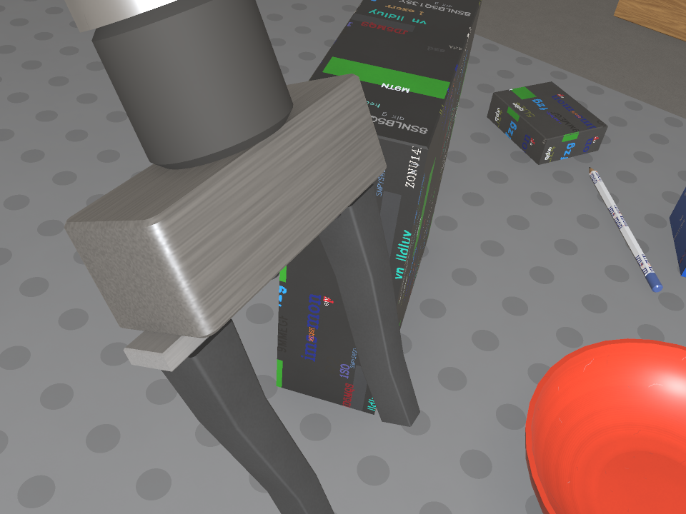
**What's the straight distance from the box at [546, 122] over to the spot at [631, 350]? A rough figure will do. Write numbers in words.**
Twenty-seven centimetres.

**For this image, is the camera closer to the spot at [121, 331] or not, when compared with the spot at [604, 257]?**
Yes.

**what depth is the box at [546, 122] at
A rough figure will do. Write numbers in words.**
Sixty-one centimetres.

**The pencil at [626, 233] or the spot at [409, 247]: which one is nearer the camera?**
The spot at [409, 247].

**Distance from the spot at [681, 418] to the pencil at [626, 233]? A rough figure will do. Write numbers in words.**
Eighteen centimetres.

